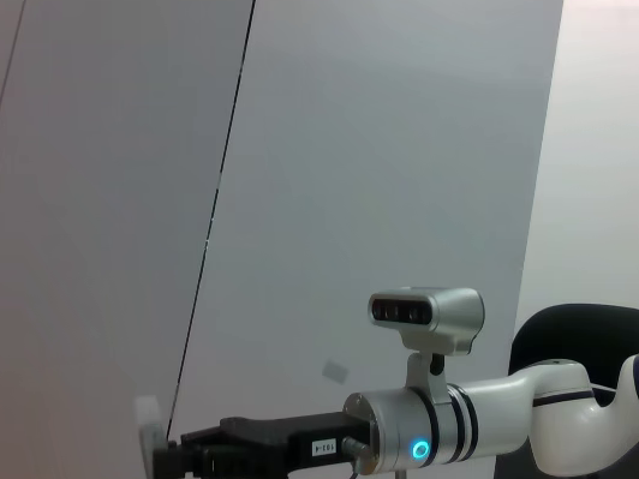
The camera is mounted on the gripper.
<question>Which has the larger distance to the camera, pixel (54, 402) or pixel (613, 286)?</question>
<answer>Pixel (613, 286) lies farther out.</answer>
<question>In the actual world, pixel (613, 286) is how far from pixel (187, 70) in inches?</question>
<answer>73.8 inches or so.</answer>
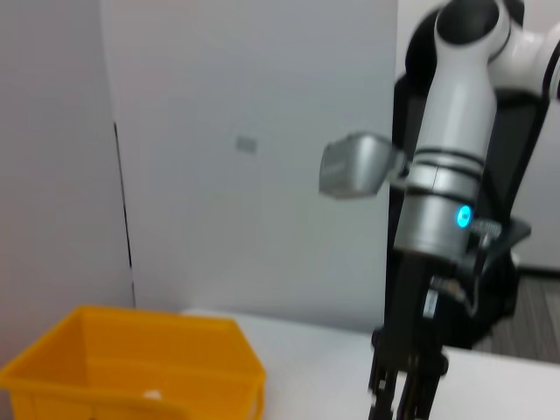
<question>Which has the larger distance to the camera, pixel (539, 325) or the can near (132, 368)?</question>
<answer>Pixel (539, 325) lies farther out.</answer>
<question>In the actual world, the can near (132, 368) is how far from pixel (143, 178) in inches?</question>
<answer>12.3 inches or so.</answer>
